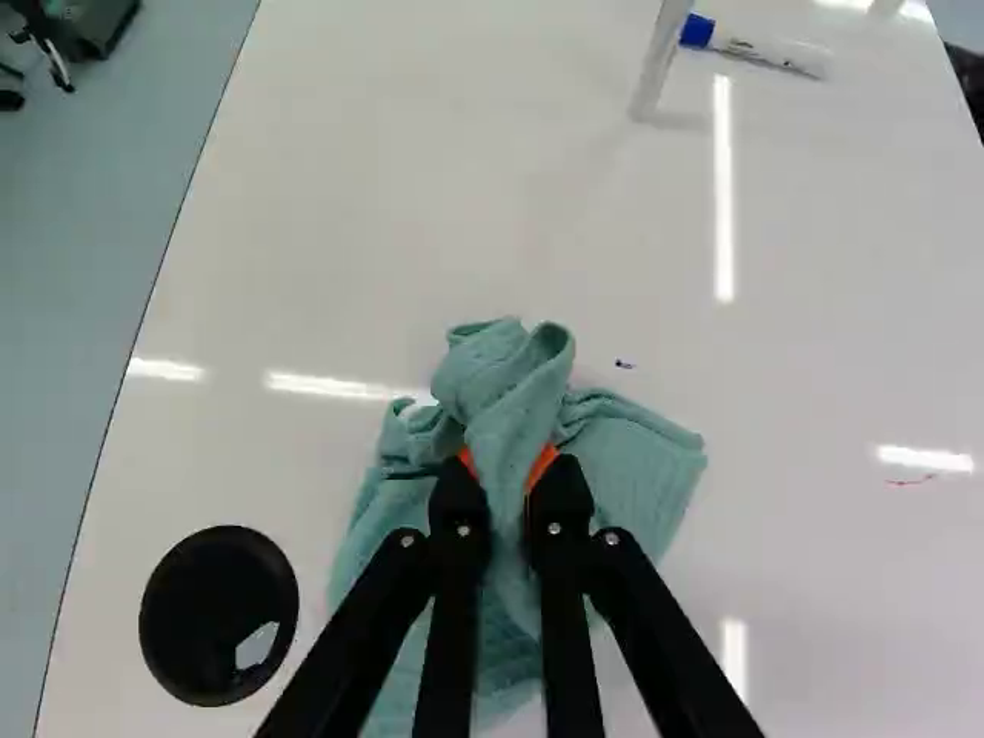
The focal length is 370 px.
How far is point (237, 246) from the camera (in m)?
0.249
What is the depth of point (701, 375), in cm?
22.4
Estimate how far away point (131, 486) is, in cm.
21.2
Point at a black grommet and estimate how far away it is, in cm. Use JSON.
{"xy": [220, 617], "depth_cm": 19.3}
